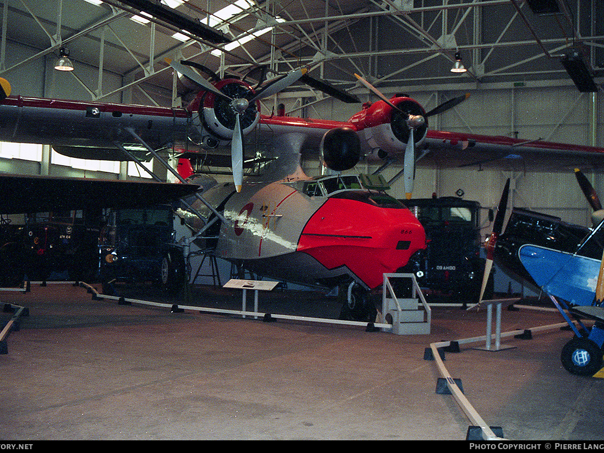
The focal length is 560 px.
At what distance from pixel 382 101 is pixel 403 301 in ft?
14.3

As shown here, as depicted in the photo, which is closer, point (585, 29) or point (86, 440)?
point (86, 440)

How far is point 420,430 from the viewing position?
12.6 feet

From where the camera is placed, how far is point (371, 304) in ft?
31.2

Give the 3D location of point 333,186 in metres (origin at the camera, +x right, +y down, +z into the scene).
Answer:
(0.56, -0.69, 9.72)

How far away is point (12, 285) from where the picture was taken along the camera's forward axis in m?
15.2

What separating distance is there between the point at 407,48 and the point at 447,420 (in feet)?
73.5

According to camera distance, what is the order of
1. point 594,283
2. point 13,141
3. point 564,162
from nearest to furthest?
point 594,283
point 13,141
point 564,162

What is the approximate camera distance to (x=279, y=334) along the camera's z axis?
8.17 meters

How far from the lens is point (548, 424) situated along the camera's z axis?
4.04 meters

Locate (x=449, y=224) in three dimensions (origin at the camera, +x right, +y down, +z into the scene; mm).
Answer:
(3755, -56, 14189)

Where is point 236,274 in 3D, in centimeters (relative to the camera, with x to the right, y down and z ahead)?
(-183, 134, 1548)

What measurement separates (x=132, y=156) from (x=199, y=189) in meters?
4.66

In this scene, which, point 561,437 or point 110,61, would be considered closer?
point 561,437

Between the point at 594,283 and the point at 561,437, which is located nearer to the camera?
the point at 561,437

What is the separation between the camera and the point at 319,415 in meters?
4.17

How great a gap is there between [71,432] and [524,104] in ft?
74.1

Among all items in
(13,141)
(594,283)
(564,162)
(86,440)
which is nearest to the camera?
(86,440)

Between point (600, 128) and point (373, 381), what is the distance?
781 inches

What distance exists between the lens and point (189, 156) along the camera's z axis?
12789 millimetres

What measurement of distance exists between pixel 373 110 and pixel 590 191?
4.40 metres

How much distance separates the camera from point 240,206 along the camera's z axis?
39.4ft

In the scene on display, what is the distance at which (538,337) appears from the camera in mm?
8766
